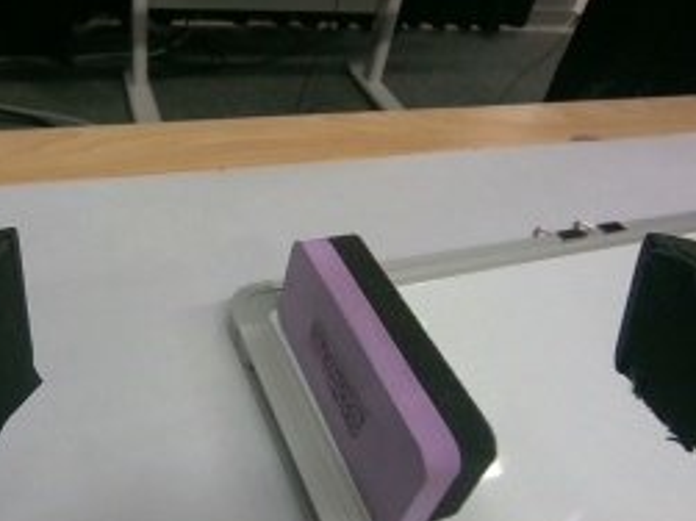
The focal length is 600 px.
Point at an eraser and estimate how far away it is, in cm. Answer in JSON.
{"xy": [406, 422], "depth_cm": 18.7}
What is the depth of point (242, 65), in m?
1.977
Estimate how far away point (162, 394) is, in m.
0.252
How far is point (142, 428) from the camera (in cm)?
23.8
